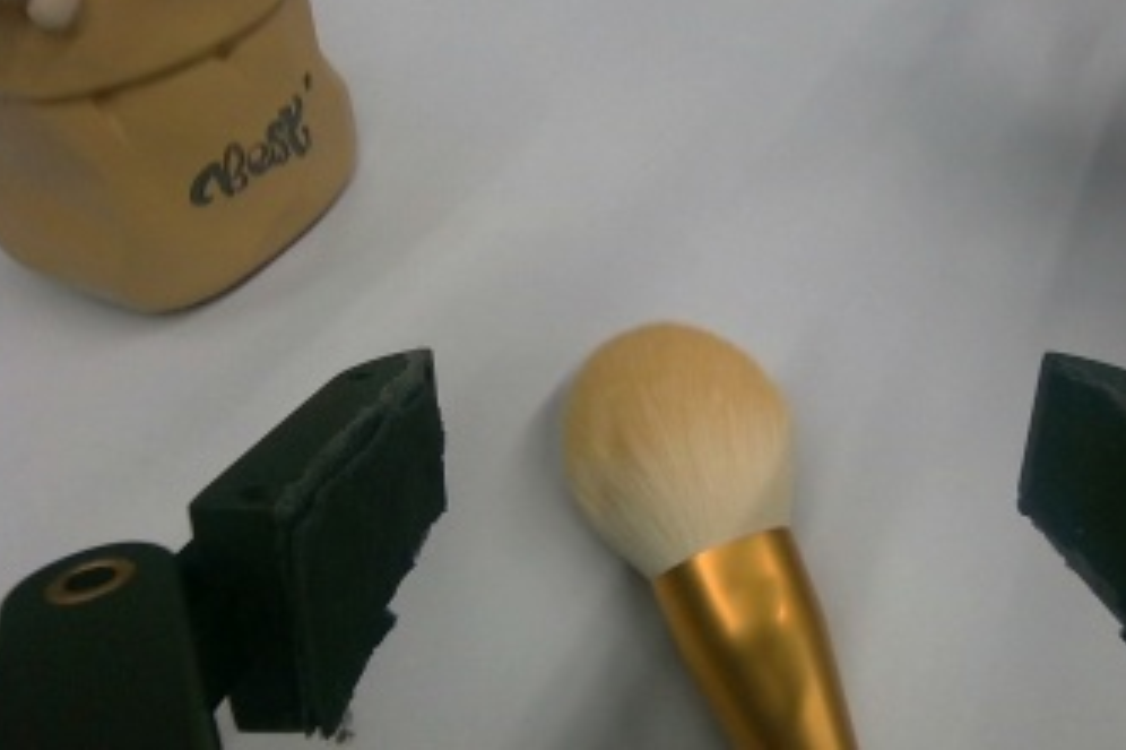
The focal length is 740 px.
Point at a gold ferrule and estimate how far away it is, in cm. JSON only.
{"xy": [734, 595], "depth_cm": 13.1}
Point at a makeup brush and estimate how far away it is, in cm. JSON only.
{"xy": [676, 419], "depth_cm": 14.0}
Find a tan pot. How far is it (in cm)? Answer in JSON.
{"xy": [150, 127], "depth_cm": 14.3}
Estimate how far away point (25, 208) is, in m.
0.15
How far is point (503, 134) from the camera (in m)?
0.22
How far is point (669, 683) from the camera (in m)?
0.14
